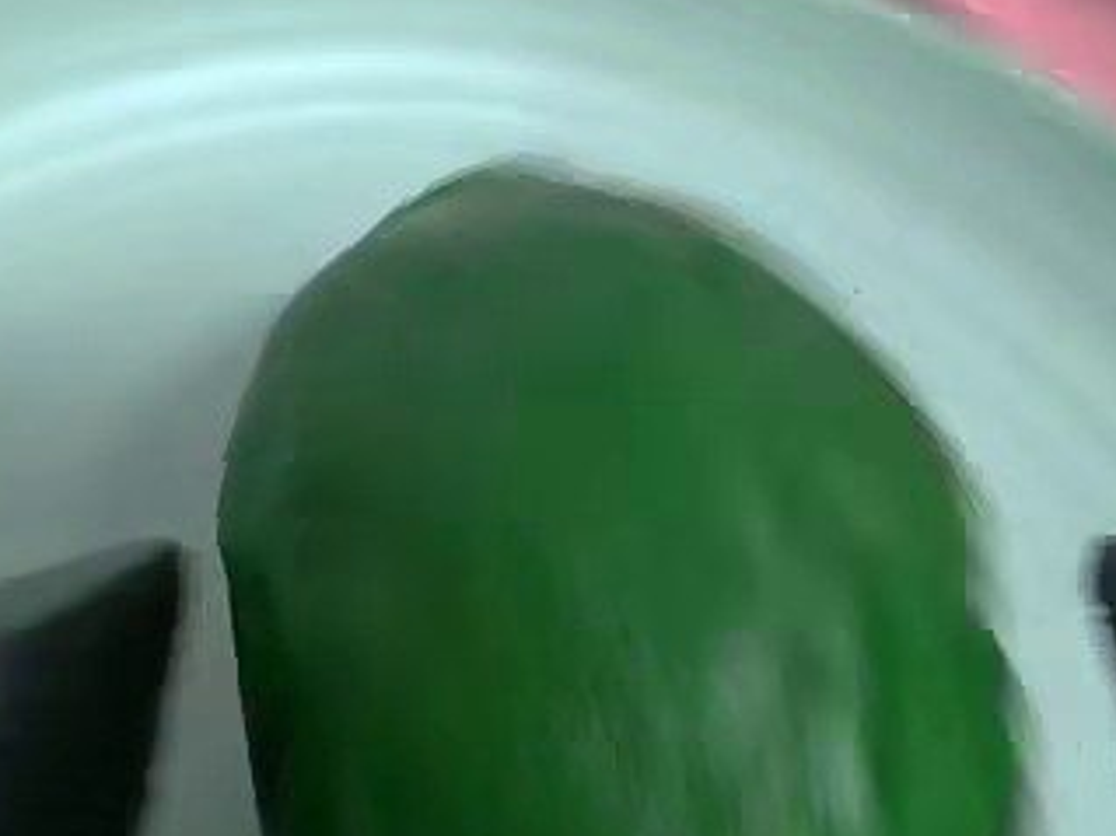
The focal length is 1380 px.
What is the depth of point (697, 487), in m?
0.085
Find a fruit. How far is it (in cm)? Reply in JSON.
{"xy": [610, 694], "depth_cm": 7.8}
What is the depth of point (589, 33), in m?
0.180
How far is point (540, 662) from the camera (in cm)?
8.0
